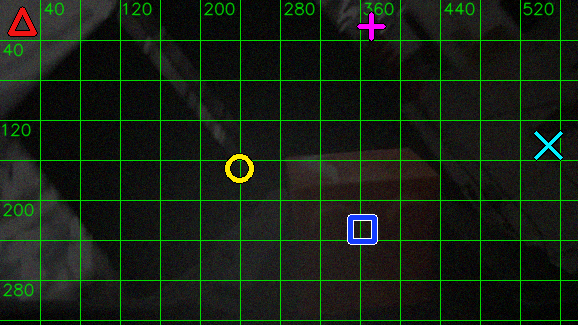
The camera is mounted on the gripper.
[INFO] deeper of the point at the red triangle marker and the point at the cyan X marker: the point at the red triangle marker
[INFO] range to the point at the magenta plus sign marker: 14.3 feet
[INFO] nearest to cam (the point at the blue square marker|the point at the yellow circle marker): the point at the blue square marker
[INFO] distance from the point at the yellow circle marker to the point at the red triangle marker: 8.8 feet
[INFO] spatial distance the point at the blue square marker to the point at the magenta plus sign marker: 15.1 feet
